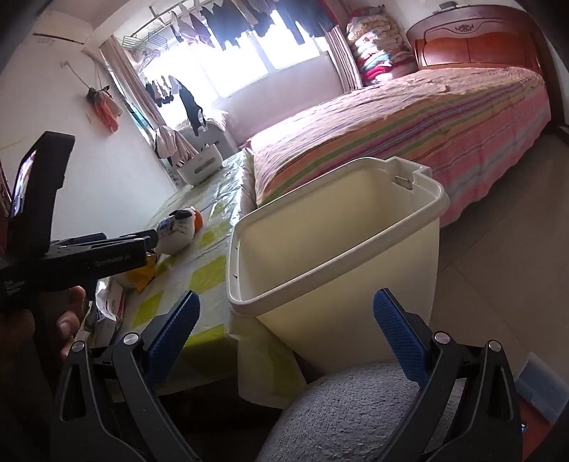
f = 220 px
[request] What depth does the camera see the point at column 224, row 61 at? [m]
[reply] About 2.112 meters.
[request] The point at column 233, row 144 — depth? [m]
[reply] About 2.343 meters.
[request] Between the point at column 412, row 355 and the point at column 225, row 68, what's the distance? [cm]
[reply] About 314.5 centimeters.
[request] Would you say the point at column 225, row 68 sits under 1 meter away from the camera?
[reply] No.
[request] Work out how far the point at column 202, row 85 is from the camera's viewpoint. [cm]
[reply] About 221.2 centimeters.
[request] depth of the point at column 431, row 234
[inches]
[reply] About 5.9 inches.
